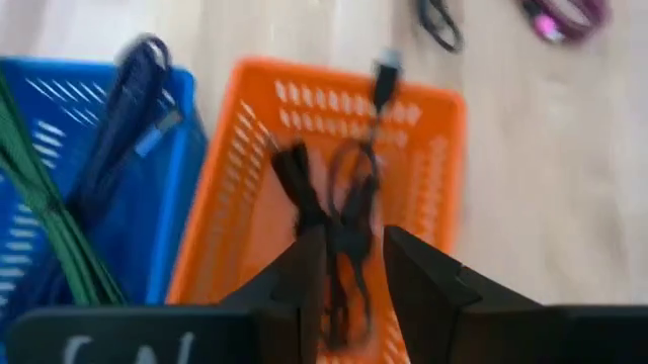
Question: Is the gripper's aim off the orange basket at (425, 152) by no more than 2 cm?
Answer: No

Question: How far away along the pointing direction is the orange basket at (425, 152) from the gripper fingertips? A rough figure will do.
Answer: Roughly 8 cm ahead of the tips.

